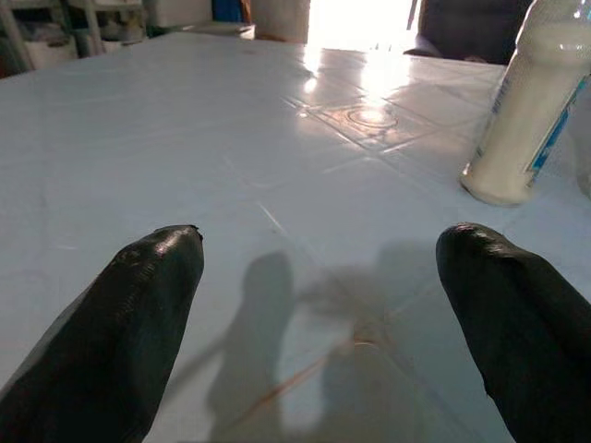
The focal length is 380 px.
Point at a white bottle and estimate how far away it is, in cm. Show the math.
Position in the image: (525, 112)
Endpoints: (499, 85), (568, 113)
Size in pixels = √((568 - 499)² + (113 - 85)²) = 74 px
True size ≈ 4.1 cm
Distance from the camera = focal length · true size / size in pixels = 380 · 4.1 / 74 = 21.1 cm
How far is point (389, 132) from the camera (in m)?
0.350
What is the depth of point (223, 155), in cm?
27.9
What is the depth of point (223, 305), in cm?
15.9
